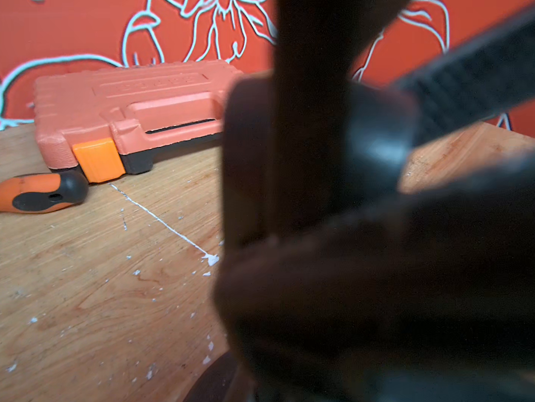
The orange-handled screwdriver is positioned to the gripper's left.
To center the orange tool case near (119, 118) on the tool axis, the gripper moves 17 centimetres to the left and 5 centimetres up.
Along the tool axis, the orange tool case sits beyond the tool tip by 21 centimetres.
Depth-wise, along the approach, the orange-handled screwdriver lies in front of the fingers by 14 centimetres.
